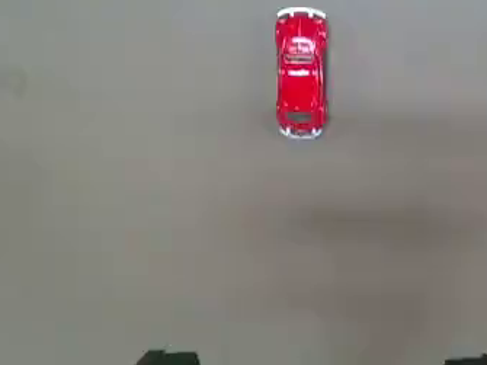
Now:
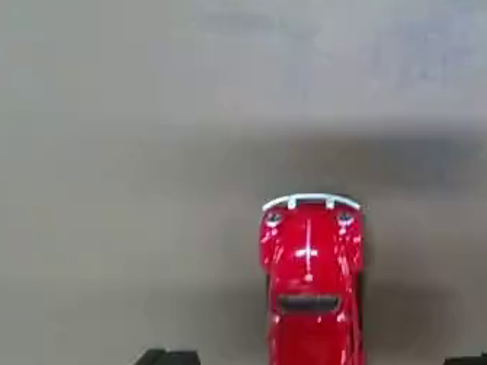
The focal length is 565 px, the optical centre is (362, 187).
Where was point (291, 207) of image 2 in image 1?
[291, 14]
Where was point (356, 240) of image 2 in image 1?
[326, 31]
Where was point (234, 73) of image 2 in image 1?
out of view
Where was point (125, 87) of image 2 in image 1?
out of view
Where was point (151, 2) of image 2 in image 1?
out of view
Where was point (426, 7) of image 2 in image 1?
out of view
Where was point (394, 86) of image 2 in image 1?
out of view
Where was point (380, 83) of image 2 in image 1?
out of view
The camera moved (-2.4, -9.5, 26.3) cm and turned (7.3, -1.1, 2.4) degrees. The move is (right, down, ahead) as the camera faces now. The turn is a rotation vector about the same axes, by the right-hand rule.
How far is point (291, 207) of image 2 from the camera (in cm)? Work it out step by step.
Match in image 1: (291, 14)
Lens distortion: small
Corrected for the turn = (291, 14) rotated by (-7.3, 1.1, -2.4) degrees = (298, 93)
Shift in y = 93 - 207 = -114 px
Pixels from centre = 93 - 187 = -94 px
Depth = (focal length · move down - pixels from centre · move ahead) / shift = (565 · (-9.5) - (-94) · 26.3) / (-114) = (-5367.5 - (-2472.2)) / (-114) = -2895.3 / (-114) = 25.4 cm
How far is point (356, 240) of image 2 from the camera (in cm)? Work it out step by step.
Match in image 1: (326, 31)
Lens distortion: small
Corrected for the turn = (326, 31) rotated by (-7.3, 1.1, -2.4) degrees = (333, 108)
Shift in y = 108 - 240 = -132 px
Pixels from centre = 108 - 187 = -79 px
Depth = (focal length · move down - pixels from centre · move ahead) / shift = (565 · (-9.5) - (-79) · 26.3) / (-132) = (-5367.5 - (-2077.7)) / (-132) = -3289.8 / (-132) = 24.9 cm
